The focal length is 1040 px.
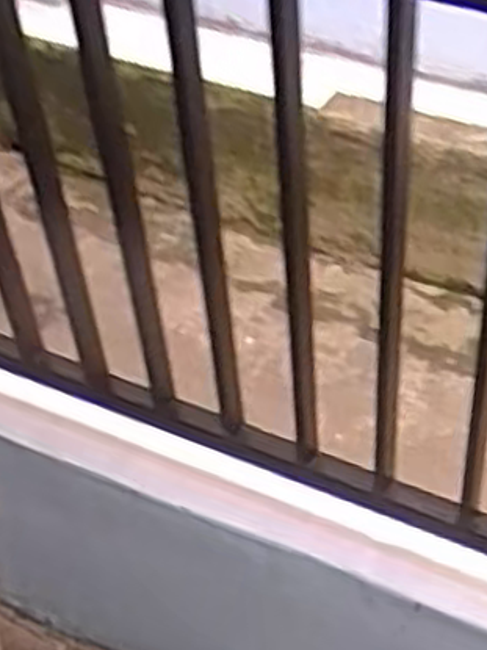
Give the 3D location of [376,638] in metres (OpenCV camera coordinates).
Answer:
(0.162, 0.386, 1.244)

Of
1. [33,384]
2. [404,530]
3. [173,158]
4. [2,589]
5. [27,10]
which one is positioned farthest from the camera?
[173,158]

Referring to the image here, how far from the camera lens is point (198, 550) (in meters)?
1.341

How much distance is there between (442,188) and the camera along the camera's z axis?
243.8cm

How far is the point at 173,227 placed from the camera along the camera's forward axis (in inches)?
112.89

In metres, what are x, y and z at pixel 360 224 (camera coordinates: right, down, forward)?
(0.296, -0.247, 2.653)

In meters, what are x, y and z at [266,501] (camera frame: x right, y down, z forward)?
(0.029, 0.225, 1.315)

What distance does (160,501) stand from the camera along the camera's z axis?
131.8cm

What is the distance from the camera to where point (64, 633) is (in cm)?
173.1

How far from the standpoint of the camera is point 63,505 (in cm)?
146.1

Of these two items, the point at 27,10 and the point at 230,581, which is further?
the point at 230,581

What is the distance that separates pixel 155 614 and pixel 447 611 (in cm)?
51.8

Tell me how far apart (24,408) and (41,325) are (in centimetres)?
15.5

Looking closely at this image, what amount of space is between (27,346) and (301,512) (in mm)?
419

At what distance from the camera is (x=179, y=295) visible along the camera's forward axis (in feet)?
9.060

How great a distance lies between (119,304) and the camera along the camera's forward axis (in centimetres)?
127.1

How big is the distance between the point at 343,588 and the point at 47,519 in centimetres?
49.0

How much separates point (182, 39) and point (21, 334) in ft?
1.765

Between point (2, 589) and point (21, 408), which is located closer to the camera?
point (21, 408)

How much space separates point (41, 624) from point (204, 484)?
0.579 m

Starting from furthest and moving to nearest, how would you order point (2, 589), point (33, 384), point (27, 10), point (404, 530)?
point (2, 589) > point (33, 384) > point (404, 530) > point (27, 10)

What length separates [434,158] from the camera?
2424mm

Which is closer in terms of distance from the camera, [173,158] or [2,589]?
[2,589]
